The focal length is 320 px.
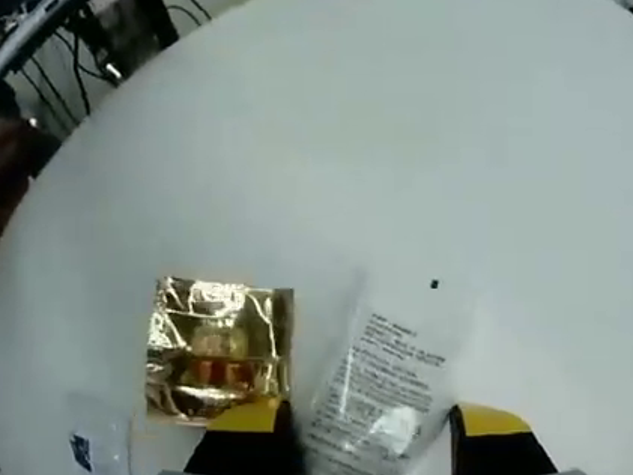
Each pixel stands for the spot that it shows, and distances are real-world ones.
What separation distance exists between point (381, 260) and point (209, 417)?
0.10 metres

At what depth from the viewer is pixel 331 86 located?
197 mm

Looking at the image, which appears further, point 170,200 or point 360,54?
point 360,54

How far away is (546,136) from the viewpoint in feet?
0.52

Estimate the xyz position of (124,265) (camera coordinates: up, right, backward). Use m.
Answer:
(-0.013, -0.117, -0.166)

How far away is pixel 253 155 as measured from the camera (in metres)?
0.18

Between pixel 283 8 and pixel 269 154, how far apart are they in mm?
211

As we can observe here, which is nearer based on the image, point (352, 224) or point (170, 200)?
point (352, 224)

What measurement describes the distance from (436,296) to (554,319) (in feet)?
0.20

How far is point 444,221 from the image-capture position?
0.474 feet

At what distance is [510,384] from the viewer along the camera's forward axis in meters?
0.11

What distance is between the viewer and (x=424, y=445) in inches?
4.06

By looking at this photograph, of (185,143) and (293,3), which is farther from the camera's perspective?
(293,3)

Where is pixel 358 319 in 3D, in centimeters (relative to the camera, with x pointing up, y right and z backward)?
(-3.5, 1.8, -13.2)

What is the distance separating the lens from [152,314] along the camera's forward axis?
0.478 feet

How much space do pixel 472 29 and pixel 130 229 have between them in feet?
1.02

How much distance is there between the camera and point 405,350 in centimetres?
12.3

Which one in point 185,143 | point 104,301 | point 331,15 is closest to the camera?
point 104,301

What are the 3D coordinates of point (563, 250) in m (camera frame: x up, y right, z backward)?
(-0.004, 0.125, -0.127)

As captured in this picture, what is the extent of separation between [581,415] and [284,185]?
7.53 inches

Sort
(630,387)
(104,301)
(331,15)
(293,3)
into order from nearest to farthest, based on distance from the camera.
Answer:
(630,387), (104,301), (331,15), (293,3)

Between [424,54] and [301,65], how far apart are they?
92 mm

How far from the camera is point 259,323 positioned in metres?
0.14
